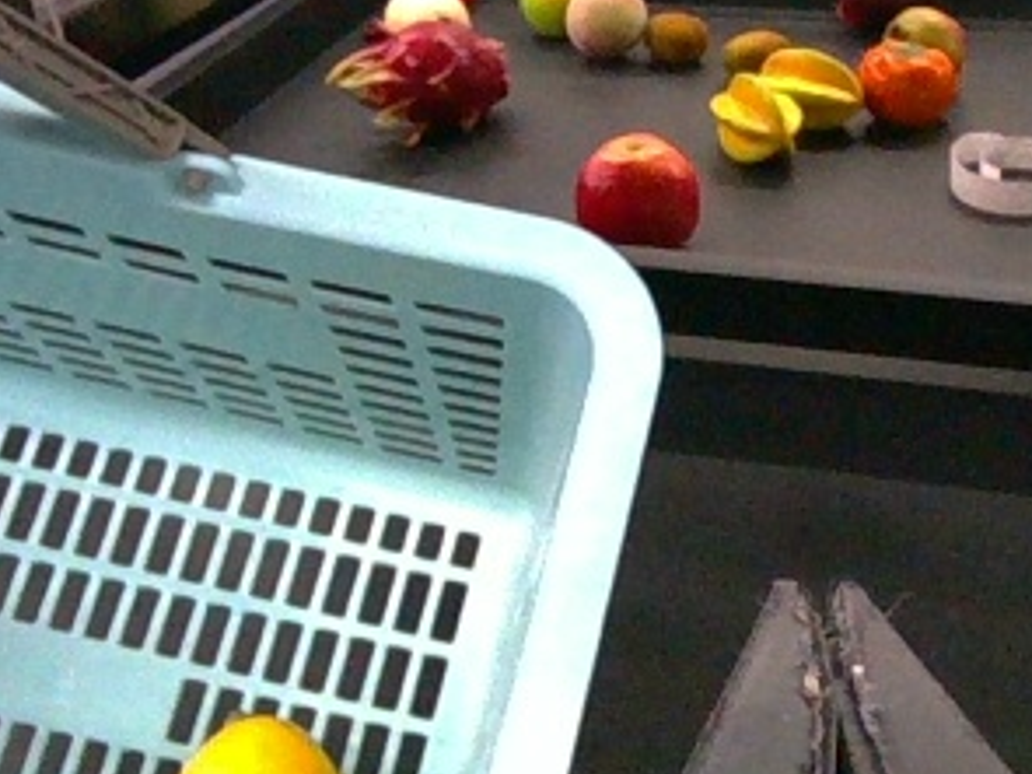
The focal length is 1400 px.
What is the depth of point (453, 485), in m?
0.537
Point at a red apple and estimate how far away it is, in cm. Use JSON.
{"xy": [641, 183], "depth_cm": 104.6}
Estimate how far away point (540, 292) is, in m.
0.371
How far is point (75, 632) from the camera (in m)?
0.524
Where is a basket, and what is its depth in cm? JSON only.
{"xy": [103, 446], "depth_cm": 54.0}
